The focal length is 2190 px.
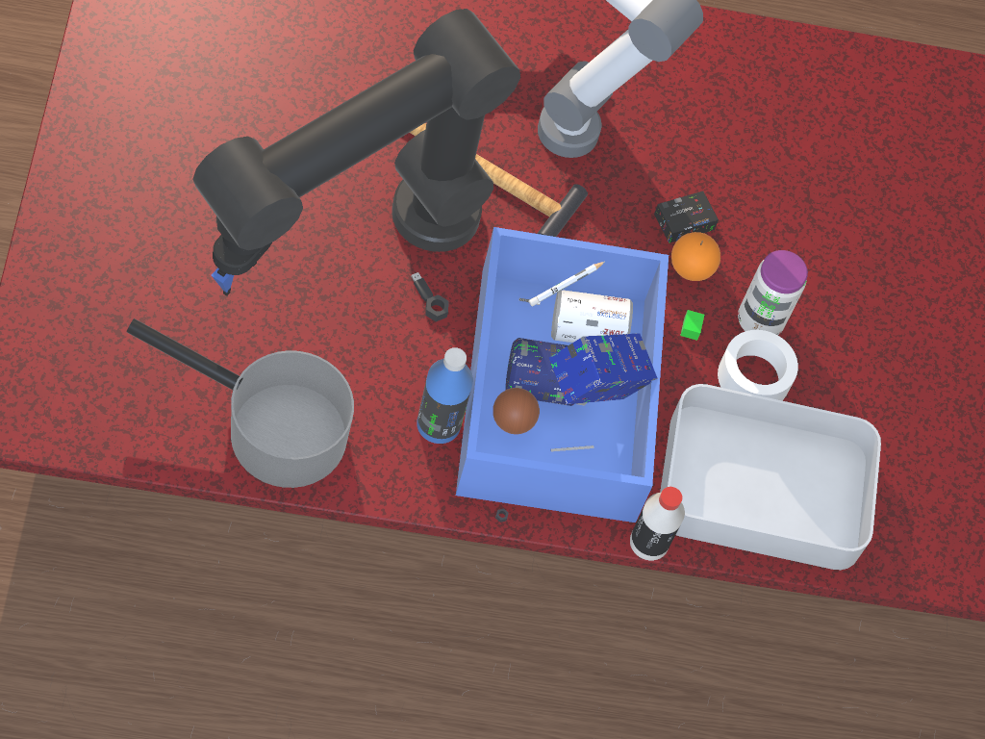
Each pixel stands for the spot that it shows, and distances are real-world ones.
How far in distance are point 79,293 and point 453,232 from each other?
55.8cm

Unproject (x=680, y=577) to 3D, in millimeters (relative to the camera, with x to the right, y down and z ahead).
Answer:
(323, 358, 3752)

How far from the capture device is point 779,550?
310.3 cm

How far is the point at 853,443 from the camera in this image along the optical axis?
10.584ft

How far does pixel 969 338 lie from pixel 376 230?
36.24 inches

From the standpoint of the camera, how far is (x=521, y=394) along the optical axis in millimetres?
3093

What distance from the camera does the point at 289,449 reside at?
3092mm

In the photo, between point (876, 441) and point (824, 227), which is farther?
point (824, 227)

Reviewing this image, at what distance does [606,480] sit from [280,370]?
0.49 m

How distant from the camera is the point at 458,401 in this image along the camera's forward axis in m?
3.03

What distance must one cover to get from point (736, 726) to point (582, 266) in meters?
0.89

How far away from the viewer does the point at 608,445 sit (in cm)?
316.7

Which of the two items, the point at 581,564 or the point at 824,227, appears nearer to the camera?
the point at 824,227

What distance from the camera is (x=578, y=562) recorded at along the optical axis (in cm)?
374.0

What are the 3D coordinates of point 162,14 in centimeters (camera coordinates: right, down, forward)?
(-51.8, -55.6, 342.9)

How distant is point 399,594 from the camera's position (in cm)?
366.6

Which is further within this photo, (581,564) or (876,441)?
(581,564)
